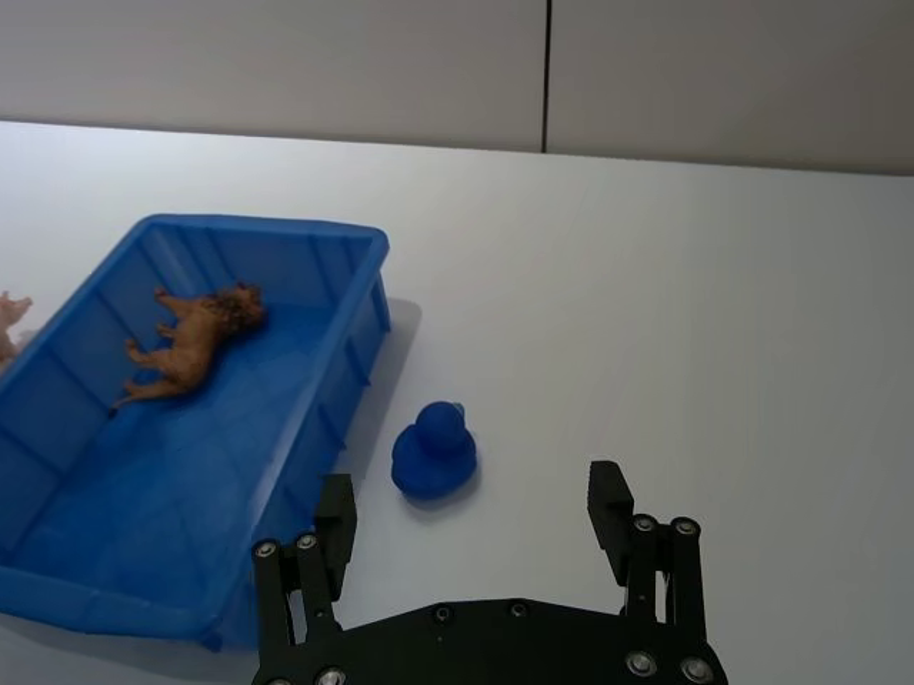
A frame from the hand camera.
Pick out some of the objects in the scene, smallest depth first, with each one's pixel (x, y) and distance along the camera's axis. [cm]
blue rubber duck: [436, 454], 29.5 cm
blue plastic bin: [144, 521], 30.8 cm
brown lion figurine: [204, 323], 36.7 cm

